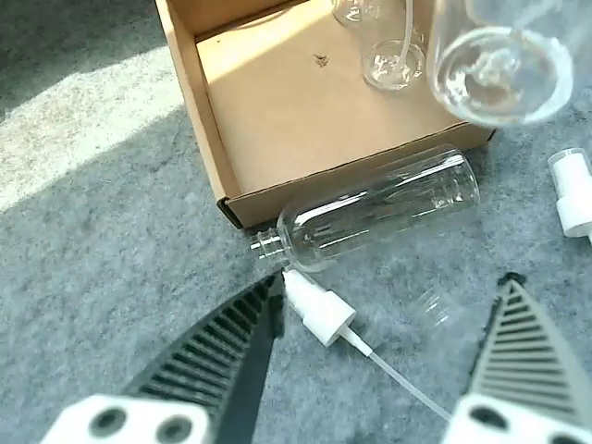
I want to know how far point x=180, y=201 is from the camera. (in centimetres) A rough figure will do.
Roughly 25 centimetres from the viewpoint.
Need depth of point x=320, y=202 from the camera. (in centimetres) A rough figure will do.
Point x=320, y=202 sits about 21 centimetres away.
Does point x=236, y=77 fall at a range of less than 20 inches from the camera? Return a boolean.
True
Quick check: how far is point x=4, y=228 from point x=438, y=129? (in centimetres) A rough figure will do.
That's roughly 27 centimetres.
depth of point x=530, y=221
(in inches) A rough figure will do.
Approximately 9 inches.
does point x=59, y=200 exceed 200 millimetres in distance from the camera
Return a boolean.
True
